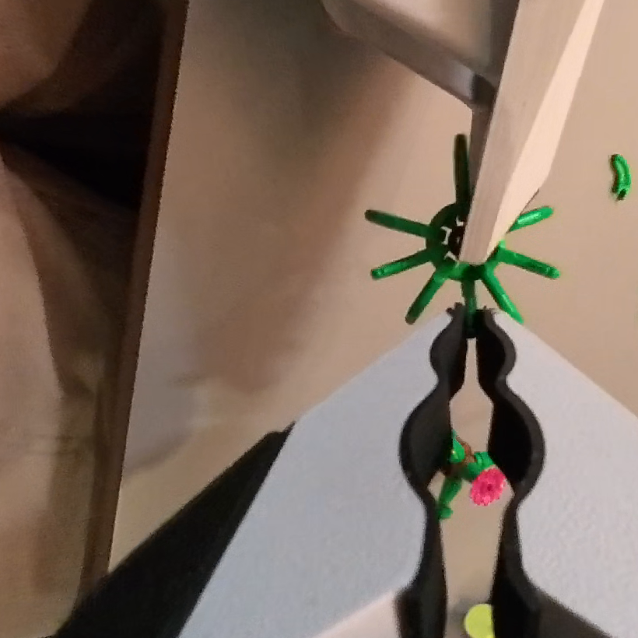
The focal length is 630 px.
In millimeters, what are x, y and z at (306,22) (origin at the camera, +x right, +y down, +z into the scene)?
(0, -84, 195)

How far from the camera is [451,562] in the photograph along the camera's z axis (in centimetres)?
27.3

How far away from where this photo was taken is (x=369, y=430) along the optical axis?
9.5 centimetres

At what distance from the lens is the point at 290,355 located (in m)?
0.221

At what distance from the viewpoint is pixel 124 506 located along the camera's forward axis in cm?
22.0

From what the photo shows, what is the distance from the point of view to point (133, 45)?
266 mm

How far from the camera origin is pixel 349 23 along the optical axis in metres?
0.154

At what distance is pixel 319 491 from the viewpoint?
85mm

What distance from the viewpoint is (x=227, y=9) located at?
0.616ft

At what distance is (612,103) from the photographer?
0.235 m
